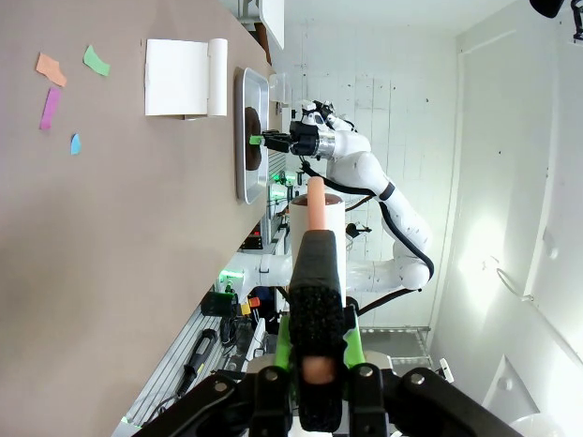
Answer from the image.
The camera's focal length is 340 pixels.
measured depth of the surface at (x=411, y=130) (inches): 149
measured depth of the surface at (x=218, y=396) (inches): 3
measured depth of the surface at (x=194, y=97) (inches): 17
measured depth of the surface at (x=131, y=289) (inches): 15
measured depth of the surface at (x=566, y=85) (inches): 65
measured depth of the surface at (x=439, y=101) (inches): 142
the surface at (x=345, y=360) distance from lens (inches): 4
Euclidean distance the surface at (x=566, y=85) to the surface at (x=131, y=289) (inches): 104
